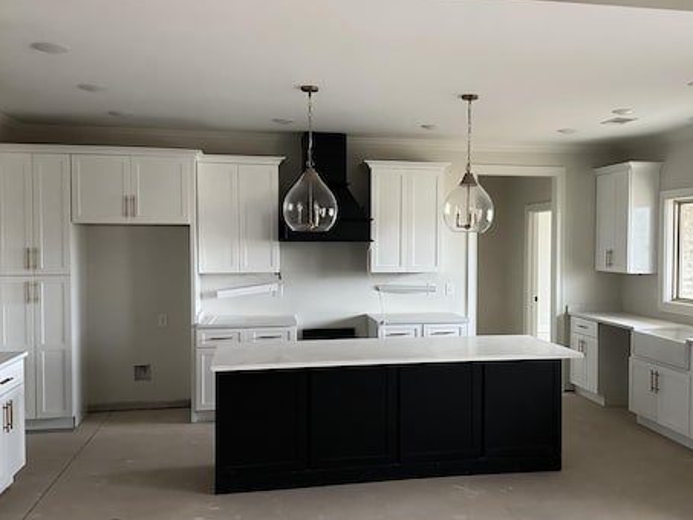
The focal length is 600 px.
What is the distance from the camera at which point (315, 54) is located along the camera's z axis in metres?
3.26

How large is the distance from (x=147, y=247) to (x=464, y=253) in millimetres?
3103

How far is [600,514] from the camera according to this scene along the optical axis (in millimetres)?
3412

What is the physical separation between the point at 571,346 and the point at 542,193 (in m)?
1.90

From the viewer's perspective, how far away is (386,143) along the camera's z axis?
6.02 metres

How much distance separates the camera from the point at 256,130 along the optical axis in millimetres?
5700

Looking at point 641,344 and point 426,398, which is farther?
point 641,344

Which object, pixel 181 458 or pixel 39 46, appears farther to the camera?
pixel 181 458

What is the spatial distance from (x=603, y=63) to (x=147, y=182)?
3.77 meters

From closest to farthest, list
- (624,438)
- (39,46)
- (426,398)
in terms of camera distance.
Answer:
(39,46) → (426,398) → (624,438)

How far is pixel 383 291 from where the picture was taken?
6.06 metres

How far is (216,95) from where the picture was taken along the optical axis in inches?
169

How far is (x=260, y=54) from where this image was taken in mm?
3288

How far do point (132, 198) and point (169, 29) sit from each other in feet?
8.71

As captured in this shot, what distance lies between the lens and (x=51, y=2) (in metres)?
2.58

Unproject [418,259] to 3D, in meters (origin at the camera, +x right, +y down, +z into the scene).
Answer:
(0.70, -0.01, 5.80)

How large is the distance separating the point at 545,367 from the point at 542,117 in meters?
2.04

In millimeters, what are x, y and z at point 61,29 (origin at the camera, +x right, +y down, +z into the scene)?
(-1324, -1077, 2937)

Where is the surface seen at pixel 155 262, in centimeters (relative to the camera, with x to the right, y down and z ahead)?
(-179, 2, 584)

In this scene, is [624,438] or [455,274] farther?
[455,274]

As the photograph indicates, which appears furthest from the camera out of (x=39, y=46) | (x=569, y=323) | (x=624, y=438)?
(x=569, y=323)

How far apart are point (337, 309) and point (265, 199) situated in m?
1.30

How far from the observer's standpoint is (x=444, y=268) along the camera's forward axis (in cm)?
615
